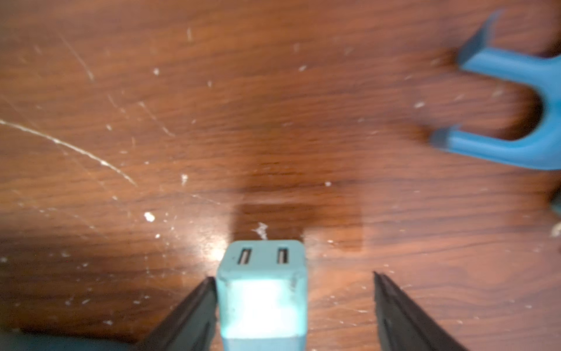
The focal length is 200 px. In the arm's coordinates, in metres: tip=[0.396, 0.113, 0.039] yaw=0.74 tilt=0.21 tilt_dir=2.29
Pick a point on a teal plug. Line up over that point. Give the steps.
Teal plug: pixel (261, 274)
Spot straight below the gripper: (295, 290)
Error right in the picture ≈ -0.014 m
Error up in the picture ≈ 0.019 m
Picture right, in the arm's axes = (cos(yaw), sin(yaw)) = (cos(0.74), sin(0.74)) = (0.738, 0.674)
Picture up, in the arm's axes = (-sin(yaw), cos(yaw)) = (-0.674, 0.738)
Move = error right * picture right + error up * picture up = -0.014 * (0.738, 0.674) + 0.019 * (-0.674, 0.738) = (-0.023, 0.005) m
Goal = tip + move = (0.396, 0.113) + (-0.023, 0.005) = (0.373, 0.118) m
Distance to move = sqrt((-0.023)^2 + 0.005^2) = 0.024 m
Lined up already (within 0.02 m)? 0.024 >= 0.02, so no
